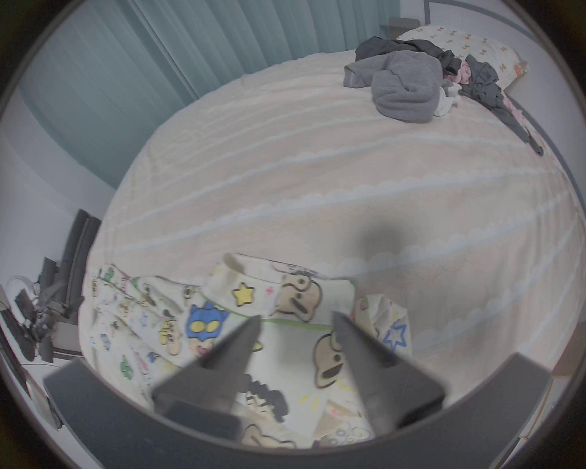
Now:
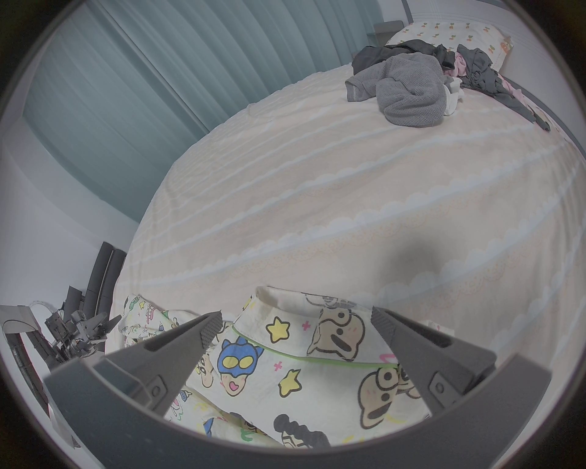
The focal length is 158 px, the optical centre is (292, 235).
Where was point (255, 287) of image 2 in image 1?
[223, 253]
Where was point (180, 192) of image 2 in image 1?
[161, 158]
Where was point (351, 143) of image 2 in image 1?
[336, 127]
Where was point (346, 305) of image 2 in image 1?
[307, 273]
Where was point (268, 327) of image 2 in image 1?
[234, 292]
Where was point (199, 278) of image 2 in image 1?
[173, 243]
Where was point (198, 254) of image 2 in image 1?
[174, 220]
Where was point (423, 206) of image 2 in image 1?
[393, 193]
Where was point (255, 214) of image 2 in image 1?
[233, 183]
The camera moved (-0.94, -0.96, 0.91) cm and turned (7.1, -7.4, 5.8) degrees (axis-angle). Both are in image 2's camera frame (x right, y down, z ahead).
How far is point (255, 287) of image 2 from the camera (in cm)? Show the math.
Same point in image 1: (223, 253)
Lens distortion: small
With the camera's turn undone = (223, 253) rotated by (-7.1, 7.4, -5.8) degrees = (248, 278)
Disparity in y = 278 − 287 = -9 px, too small to triangulate
Estimated depth ≈ 17.0 cm
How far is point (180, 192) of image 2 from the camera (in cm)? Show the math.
Same point in image 1: (161, 158)
Lens distortion: too large to triangulate
Estimated depth ≈ 48.1 cm
